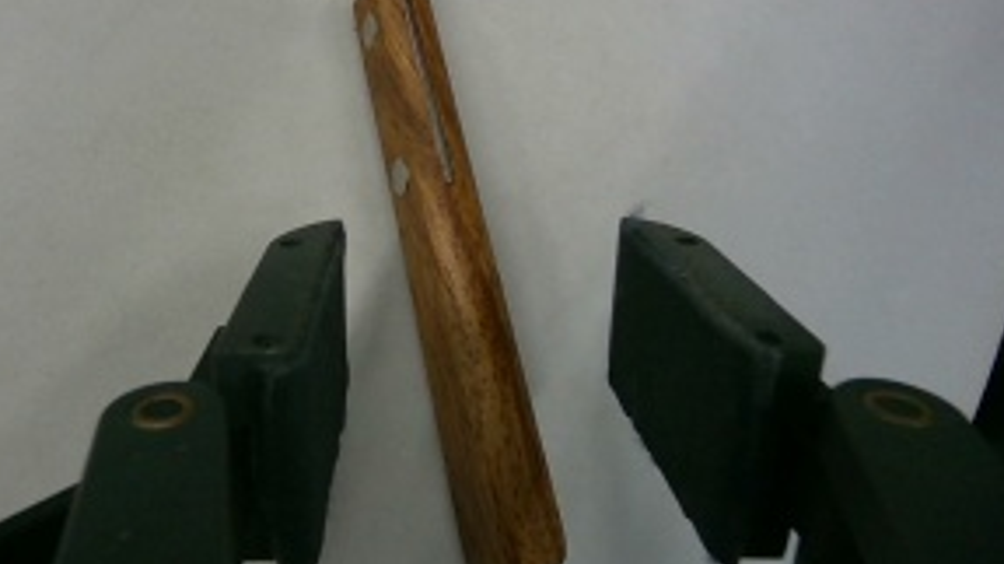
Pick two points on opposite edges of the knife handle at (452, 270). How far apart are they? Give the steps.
True size ≈ 1.3 cm
Endpoints: (412, 279), (494, 261)
Size in pixels = √((494 − 412)² + (279 − 261)²) = 84 px
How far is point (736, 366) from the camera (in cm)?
7.2
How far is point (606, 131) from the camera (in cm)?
13.7
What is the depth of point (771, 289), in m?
0.132
